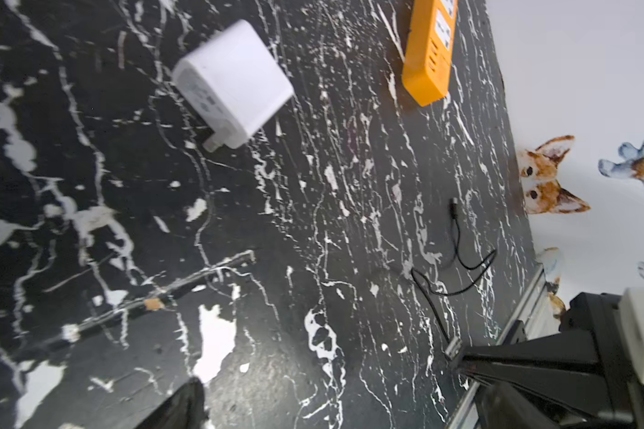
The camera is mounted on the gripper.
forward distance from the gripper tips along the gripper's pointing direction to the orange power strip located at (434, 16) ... 35.5 cm.
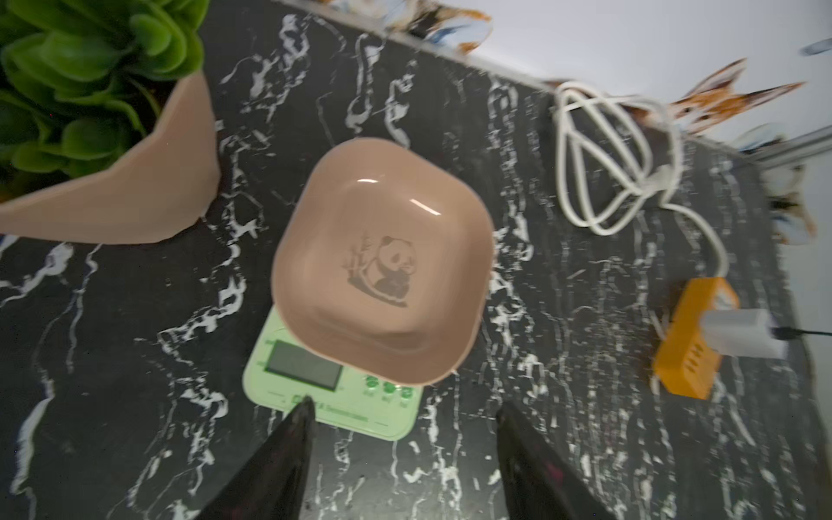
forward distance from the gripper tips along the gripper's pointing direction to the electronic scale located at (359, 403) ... 8.7 cm.
